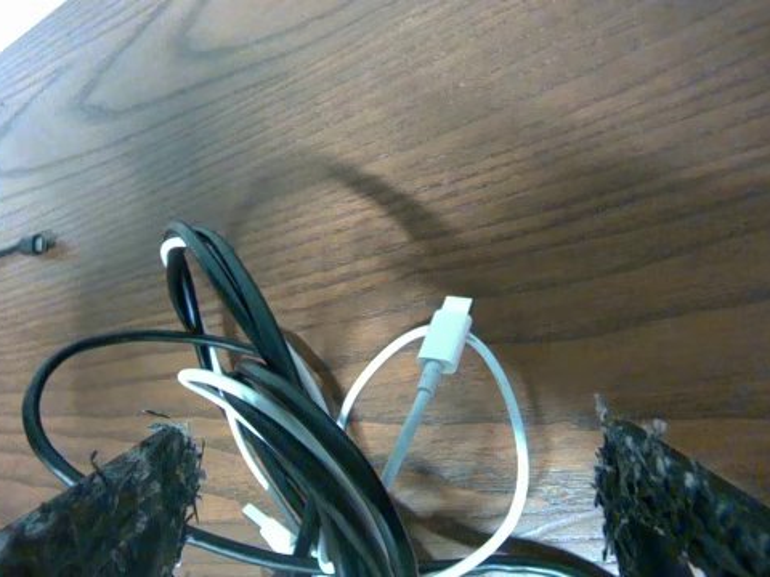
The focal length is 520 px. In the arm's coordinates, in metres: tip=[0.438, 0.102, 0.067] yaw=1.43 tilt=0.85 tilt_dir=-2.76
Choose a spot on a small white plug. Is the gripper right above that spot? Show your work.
Small white plug: at (443, 345)
Going straight down, the gripper lands at: (504, 461)
Gap right in the picture ≈ -0.012 m
Gap up in the picture ≈ 0.034 m
Picture right, in the arm's axes = (cos(yaw), sin(yaw)) = (cos(1.43), sin(1.43)) = (0.140, 0.990)
Picture up, in the arm's axes = (-sin(yaw), cos(yaw)) = (-0.990, 0.140)
Move = gap right * picture right + gap up * picture up = -0.012 * (0.140, 0.990) + 0.034 * (-0.990, 0.140) = (-0.035, -0.007) m
New position = tip + move = (0.438, 0.102) + (-0.035, -0.007) = (0.403, 0.095) m
Length of the move = sqrt((-0.035)^2 + (-0.007)^2) = 0.036 m
Lined up (within 0.02 m)? 0.036 >= 0.02, so no
